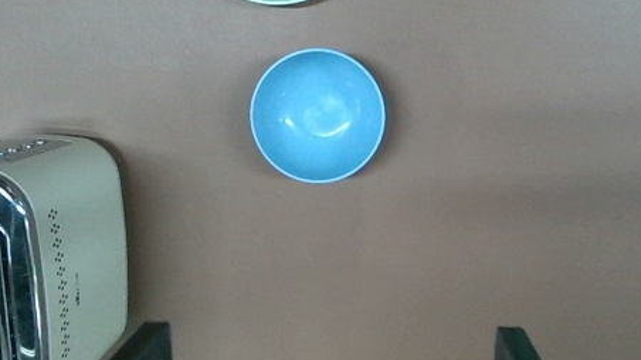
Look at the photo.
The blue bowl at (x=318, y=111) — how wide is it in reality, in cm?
13.8cm.
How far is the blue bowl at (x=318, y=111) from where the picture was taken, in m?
0.595m.
